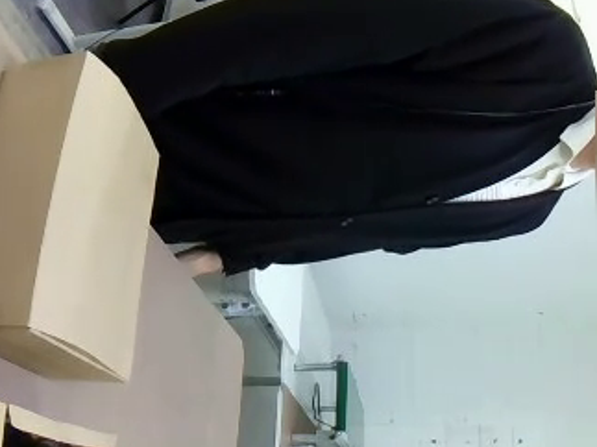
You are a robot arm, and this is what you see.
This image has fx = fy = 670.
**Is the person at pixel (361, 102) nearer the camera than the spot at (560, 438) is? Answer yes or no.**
Yes

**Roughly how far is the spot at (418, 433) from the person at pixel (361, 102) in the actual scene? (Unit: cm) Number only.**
319.7

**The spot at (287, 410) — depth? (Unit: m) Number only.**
2.190

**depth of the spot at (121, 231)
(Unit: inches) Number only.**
23.2

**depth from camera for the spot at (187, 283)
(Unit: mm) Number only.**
1004

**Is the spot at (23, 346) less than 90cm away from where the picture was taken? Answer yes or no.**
Yes

